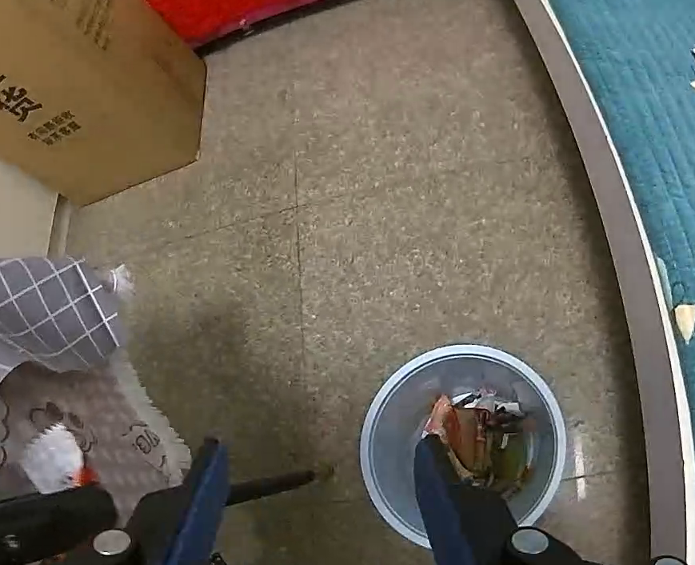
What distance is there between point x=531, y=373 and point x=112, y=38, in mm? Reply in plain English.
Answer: Straight-line distance, point x=531, y=373 to point x=112, y=38: 1046 mm.
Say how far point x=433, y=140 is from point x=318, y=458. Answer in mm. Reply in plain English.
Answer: The segment joining point x=433, y=140 and point x=318, y=458 has a length of 681 mm.
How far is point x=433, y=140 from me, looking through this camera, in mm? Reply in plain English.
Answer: The camera sees point x=433, y=140 at a depth of 1005 mm.
